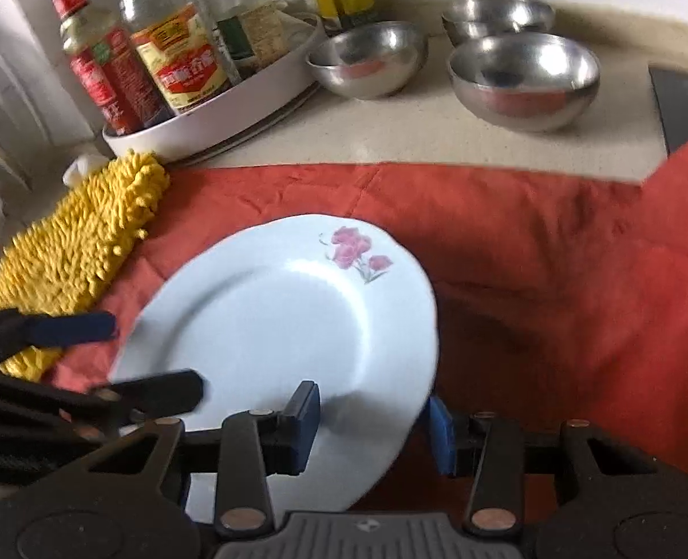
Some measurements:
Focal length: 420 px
does the point at (680,24) exceed 700 mm in distance from the camera
Write 1 for yes and 0 for no.
=> 0
How far apart are the beige bench seen at (410,137) and the yellow chenille mitt seen at (78,246) in real space, point to point?
=> 315 mm
I need to know: is the red cloth seen at (565,263) nearer the camera than the beige bench seen at (410,137) is? Write 1 for yes and 0 for no.
=> 1
Is the gap between the camera and the yellow chenille mitt seen at (78,246) smaller than 180 mm? Write 1 for yes and 0 for no.
=> 0
please estimate depth for the point at (117,251)
=> 317 mm
How far from the camera would you say the white bottle tray seen at (227,111) is?
=> 365 mm
which is nearer, the point at (216,395) or the point at (30,163)
=> the point at (216,395)
Straight-line distance, the point at (117,251) to the white bottle tray seen at (227,111)?
=> 161 mm
